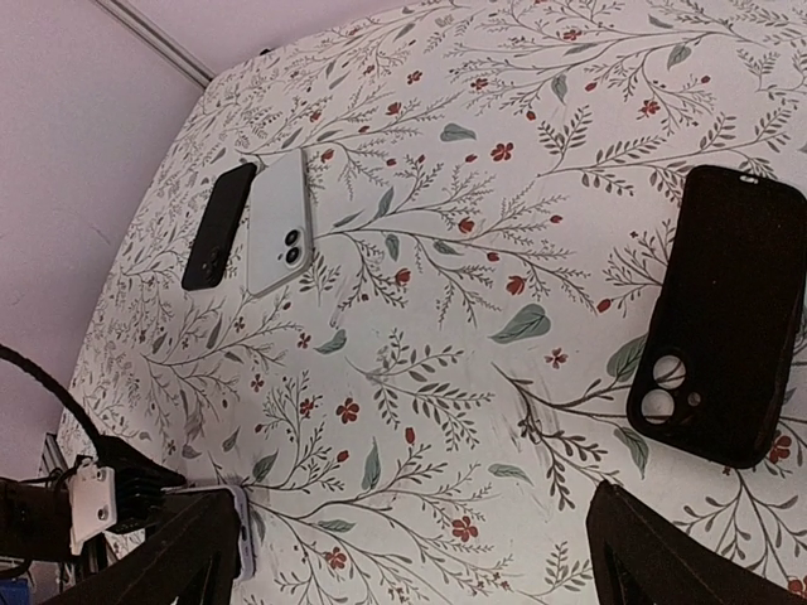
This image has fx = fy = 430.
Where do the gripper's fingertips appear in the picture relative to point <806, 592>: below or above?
above
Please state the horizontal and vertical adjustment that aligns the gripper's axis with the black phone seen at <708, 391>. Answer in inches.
5.5 in to the right, 0.8 in down
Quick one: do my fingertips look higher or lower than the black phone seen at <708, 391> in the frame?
lower
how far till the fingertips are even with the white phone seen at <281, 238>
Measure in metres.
around 0.277 m
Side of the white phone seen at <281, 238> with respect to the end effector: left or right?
left
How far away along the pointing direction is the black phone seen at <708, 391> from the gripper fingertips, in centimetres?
around 6.7 cm
